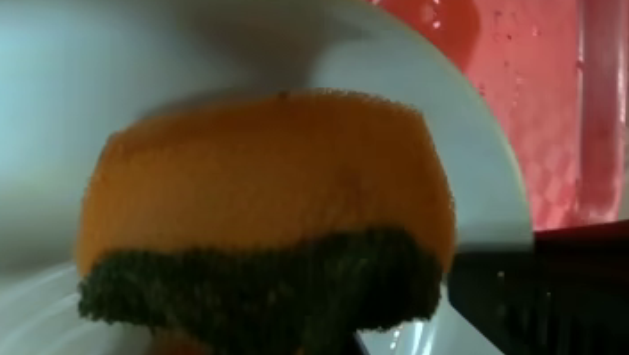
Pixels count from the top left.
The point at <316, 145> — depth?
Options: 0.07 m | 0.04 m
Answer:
0.07 m
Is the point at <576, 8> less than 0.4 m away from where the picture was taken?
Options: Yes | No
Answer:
Yes
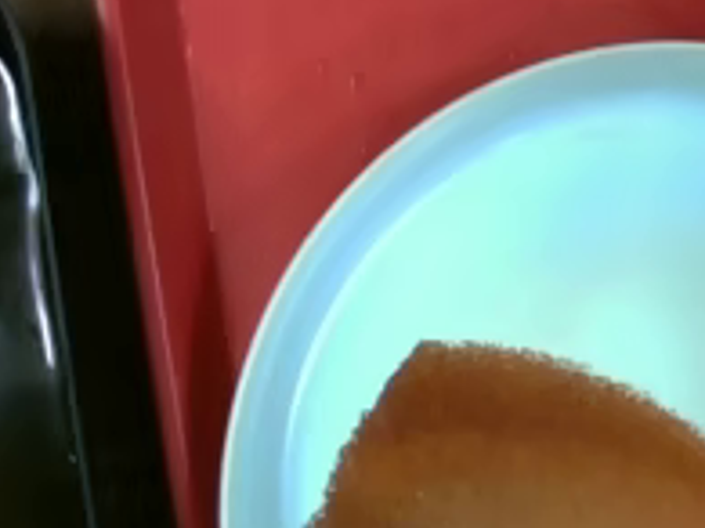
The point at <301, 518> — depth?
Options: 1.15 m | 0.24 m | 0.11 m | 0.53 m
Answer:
0.24 m
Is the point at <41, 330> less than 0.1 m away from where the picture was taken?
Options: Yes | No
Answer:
No
